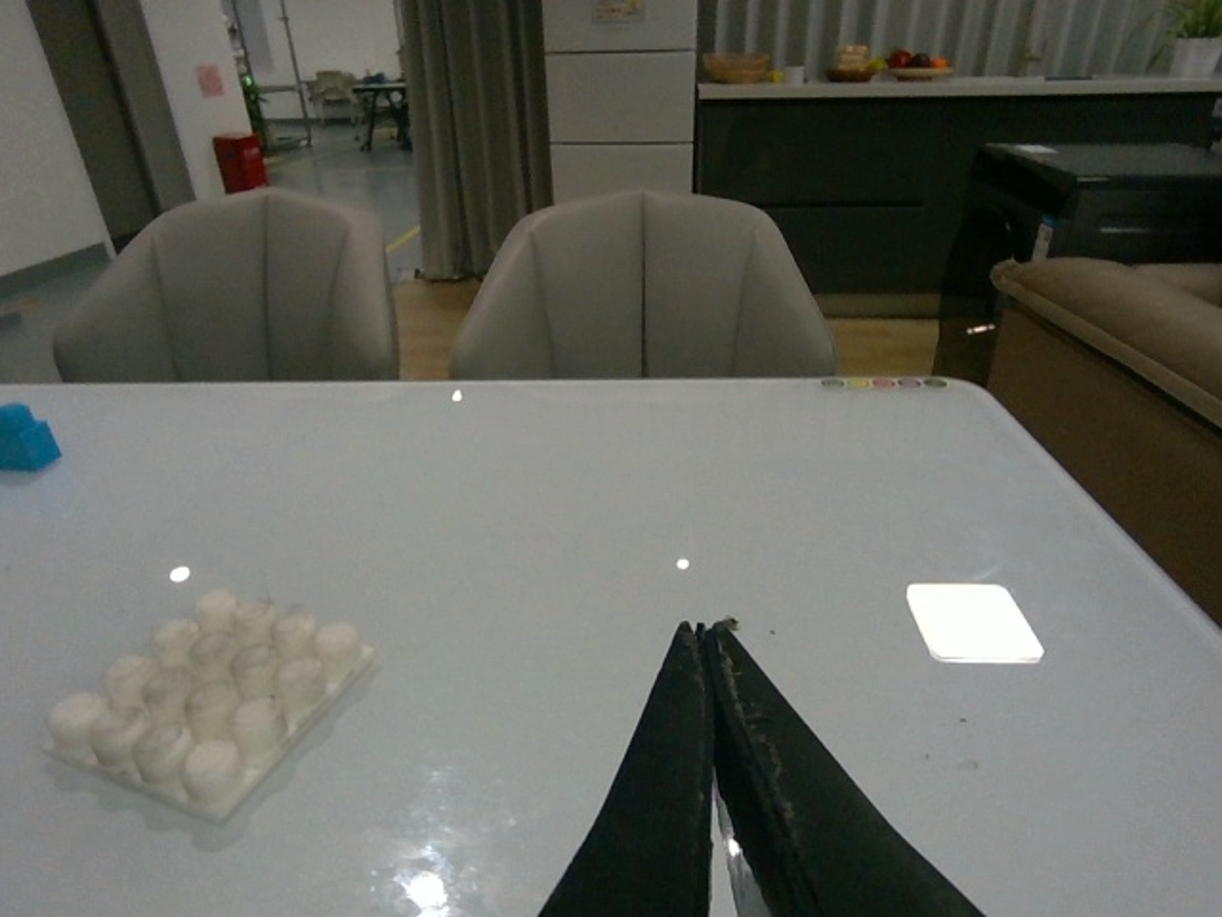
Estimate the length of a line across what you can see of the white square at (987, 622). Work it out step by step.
Real size ~ 7.4 cm
Edge pixels: (917, 622), (1028, 622)
Size in pixels = 1028 - 917 = 111 px
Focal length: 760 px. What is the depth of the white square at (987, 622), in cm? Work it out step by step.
Depth = focal length * real size / size in pixels = 760 * 7.4 / 111 = 50.7 cm
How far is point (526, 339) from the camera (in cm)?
95.1
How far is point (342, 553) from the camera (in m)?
0.58
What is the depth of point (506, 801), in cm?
38.5
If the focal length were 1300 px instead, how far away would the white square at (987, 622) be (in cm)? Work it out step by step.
Depth = focal length * real size / size in pixels = 1300 * 7.4 / 111 = 86.7 cm
